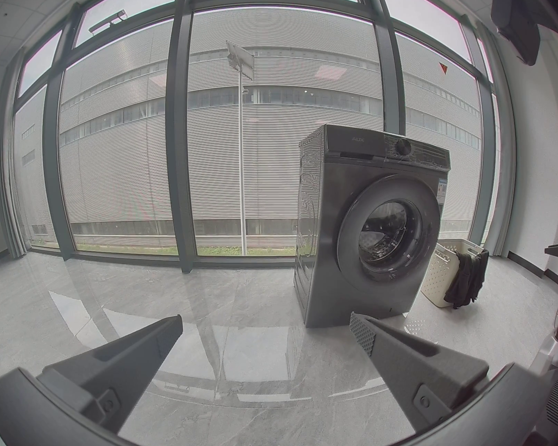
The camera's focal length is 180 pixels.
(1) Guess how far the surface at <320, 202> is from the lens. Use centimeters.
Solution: Depth: 57.7 centimeters.
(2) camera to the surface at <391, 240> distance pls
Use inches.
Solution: Somewhere near 29.0 inches.
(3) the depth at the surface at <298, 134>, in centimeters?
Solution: About 110.7 centimeters.
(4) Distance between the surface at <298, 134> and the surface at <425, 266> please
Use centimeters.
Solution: I'd say 104.2 centimeters.
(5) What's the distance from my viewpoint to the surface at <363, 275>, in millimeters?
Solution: I'd estimate 632 millimeters.
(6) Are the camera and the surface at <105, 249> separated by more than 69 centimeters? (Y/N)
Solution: Y
